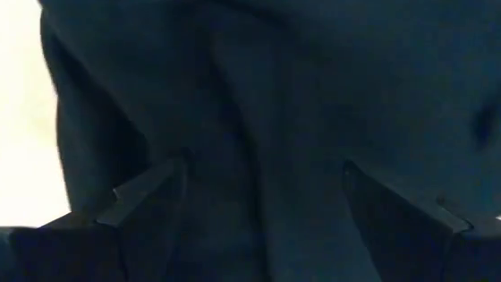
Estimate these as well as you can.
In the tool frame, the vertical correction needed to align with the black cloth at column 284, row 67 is 34 mm up.
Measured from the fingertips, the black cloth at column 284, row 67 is 53 mm away.
